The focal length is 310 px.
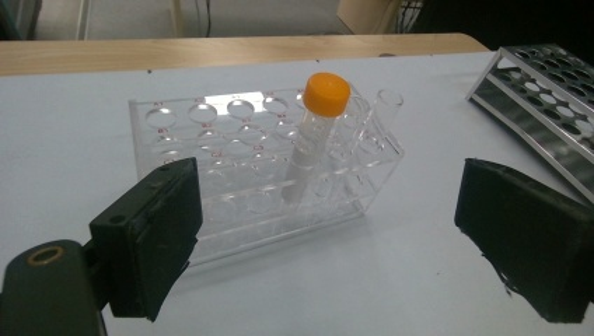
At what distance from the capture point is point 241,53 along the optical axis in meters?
0.408

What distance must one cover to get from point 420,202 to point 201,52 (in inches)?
12.61

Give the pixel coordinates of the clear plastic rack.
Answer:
(231, 140)

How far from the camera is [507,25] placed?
1052 mm

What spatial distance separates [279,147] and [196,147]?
0.047 meters

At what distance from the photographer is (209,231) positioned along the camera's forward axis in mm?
191

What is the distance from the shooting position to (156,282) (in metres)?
0.066

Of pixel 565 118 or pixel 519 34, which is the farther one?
pixel 519 34

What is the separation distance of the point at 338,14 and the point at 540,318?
2398 mm

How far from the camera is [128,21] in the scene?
1.673 metres

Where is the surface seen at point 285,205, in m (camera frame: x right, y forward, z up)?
(-0.008, 0.197, -0.024)

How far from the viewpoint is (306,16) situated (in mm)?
2142

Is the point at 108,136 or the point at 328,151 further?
the point at 108,136

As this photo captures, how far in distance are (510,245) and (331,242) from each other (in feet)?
0.504

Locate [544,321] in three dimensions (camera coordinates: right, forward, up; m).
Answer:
(0.176, 0.216, -0.109)

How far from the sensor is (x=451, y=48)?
1.793 ft

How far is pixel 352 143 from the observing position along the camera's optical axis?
194 mm
